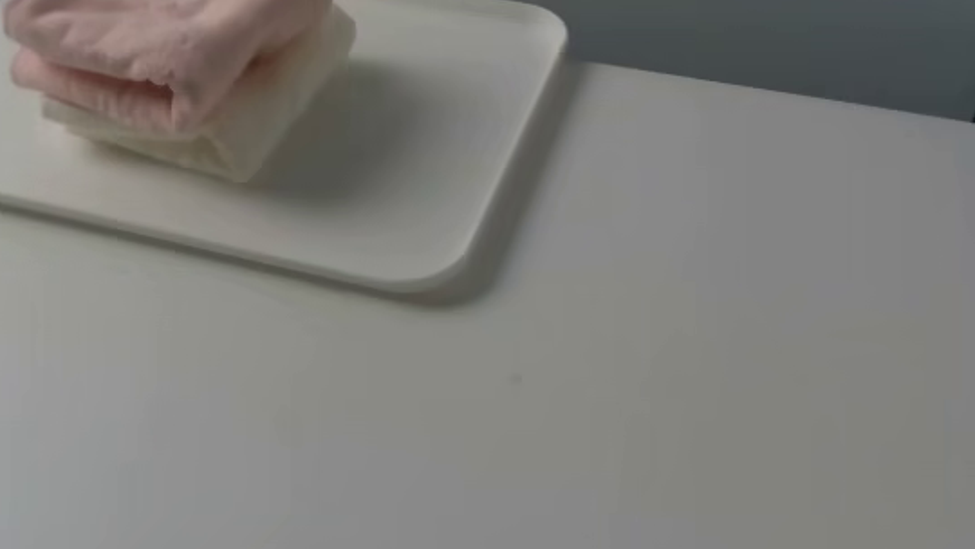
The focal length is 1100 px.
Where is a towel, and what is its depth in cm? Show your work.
Pixel: (157, 35)
Edges: (12, 78), (330, 8)
Apparent span = sqrt((330 - 12)**2 + (78 - 8)**2) = 326 px
True span ~ 16.2 cm
Distance from the camera = focal length * true span / apparent span = 1100 * 16.2 / 326 = 54.7 cm
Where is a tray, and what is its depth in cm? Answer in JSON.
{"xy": [374, 197], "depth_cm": 57.5}
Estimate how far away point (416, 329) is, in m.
0.51
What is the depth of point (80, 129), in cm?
56.7
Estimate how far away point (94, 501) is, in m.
0.44
